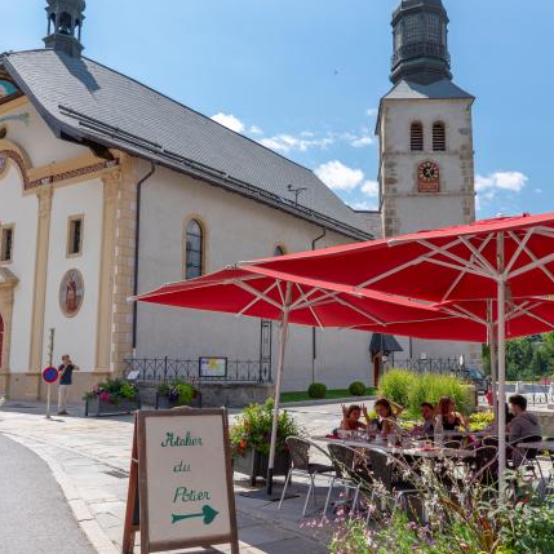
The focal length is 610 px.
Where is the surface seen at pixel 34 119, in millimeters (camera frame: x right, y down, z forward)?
(-9160, -5950, 24370)

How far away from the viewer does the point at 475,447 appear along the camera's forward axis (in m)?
6.53

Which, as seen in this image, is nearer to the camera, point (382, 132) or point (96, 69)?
point (96, 69)

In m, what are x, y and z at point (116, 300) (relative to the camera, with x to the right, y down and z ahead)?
(-5.12, 0.77, 20.21)

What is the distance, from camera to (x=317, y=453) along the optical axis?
11.1 m

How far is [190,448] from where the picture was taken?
5.10 metres

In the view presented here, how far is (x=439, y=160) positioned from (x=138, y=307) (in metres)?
21.5

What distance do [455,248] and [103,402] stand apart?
15043mm

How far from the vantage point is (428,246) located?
4.61 metres

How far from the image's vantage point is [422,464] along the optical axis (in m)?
3.01

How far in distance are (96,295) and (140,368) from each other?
9.51ft

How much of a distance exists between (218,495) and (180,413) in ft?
2.44

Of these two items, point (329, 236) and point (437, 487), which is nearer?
point (437, 487)

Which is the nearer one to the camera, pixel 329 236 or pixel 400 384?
pixel 400 384

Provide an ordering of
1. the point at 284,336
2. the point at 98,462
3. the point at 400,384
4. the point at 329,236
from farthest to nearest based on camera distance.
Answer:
the point at 329,236 → the point at 400,384 → the point at 98,462 → the point at 284,336

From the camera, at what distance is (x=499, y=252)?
471 cm

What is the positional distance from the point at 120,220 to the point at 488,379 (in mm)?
17322

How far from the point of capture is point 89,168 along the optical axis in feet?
72.2

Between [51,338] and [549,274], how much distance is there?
19616 millimetres

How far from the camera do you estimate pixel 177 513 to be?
485 centimetres

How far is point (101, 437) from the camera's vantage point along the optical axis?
512 inches

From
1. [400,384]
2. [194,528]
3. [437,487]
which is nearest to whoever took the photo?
[437,487]

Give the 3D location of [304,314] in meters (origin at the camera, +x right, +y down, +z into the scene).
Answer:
(0.40, 0.55, 8.86)
